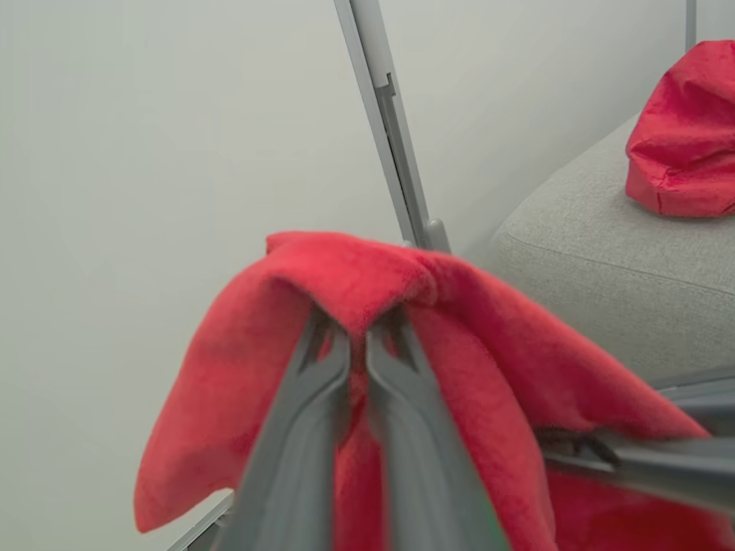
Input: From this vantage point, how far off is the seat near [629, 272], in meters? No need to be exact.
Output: ~0.45 meters
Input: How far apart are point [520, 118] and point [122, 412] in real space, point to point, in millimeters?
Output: ~840 millimeters
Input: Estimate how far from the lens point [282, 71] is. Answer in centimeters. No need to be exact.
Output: ~61 centimeters
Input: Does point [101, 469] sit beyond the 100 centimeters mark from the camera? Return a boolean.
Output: False
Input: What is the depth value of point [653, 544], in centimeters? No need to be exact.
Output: ~14 centimeters
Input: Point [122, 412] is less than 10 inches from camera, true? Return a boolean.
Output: False
